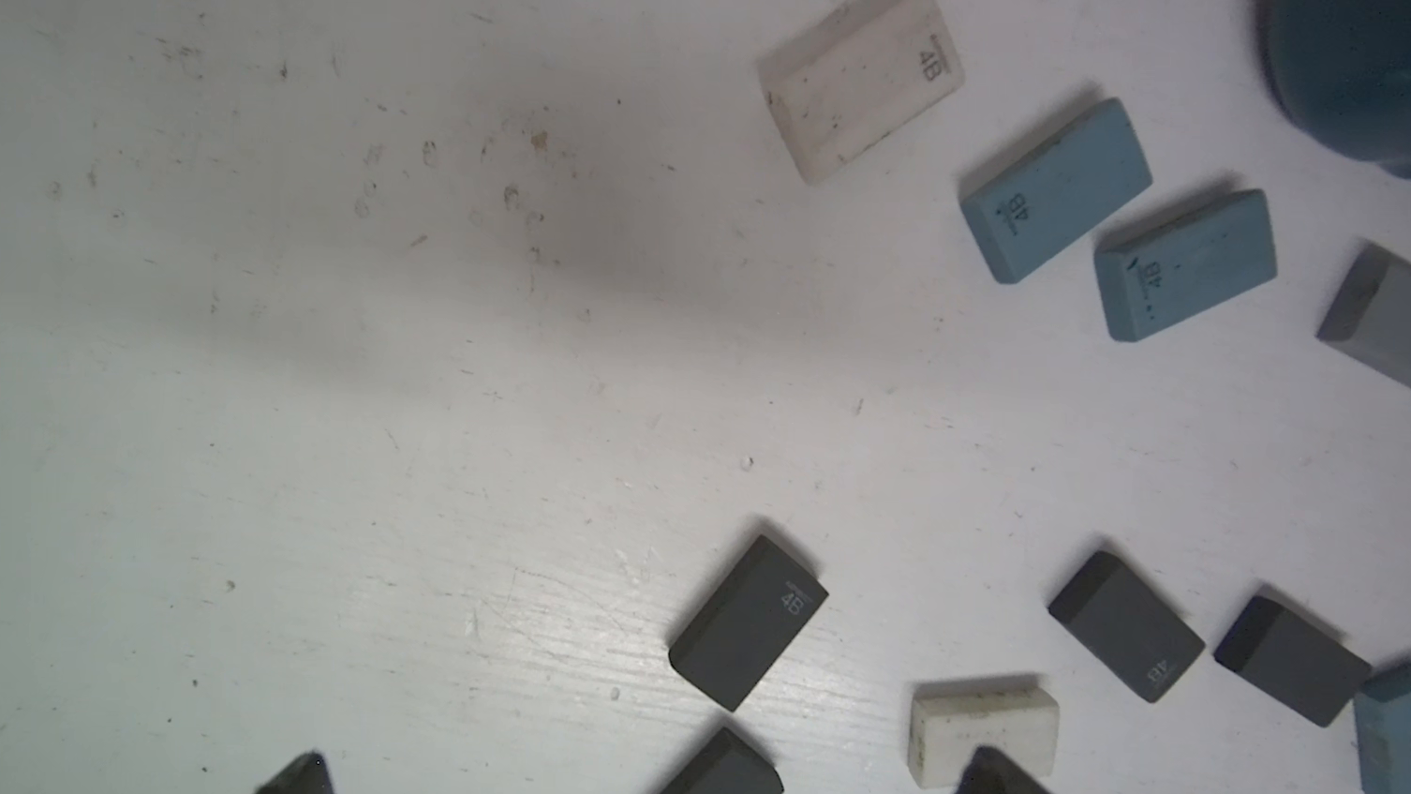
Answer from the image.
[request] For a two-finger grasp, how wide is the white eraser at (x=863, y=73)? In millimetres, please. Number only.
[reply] 32
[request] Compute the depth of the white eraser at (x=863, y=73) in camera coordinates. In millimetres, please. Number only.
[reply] 156
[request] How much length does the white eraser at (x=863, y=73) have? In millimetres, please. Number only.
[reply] 47
